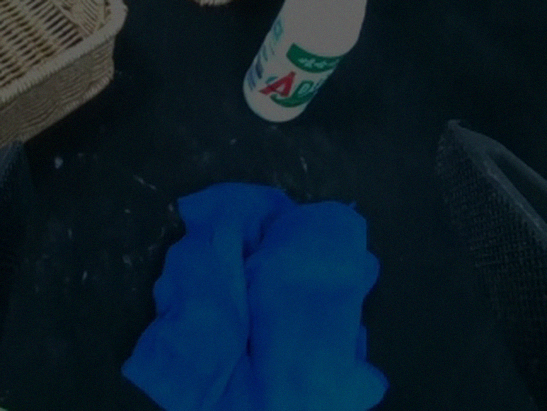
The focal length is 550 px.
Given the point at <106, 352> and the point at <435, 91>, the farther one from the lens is the point at <435, 91>.
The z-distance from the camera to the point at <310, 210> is 35.1 cm.
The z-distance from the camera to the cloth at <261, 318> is 31.6 cm.
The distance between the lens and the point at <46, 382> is 30.3 cm.
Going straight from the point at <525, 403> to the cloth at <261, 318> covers 20.9 cm.
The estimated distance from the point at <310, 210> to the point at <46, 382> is 18.6 cm.
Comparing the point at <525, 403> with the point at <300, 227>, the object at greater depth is the point at <525, 403>.
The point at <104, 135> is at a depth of 37.0 cm.
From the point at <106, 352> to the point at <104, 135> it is 14.5 cm.
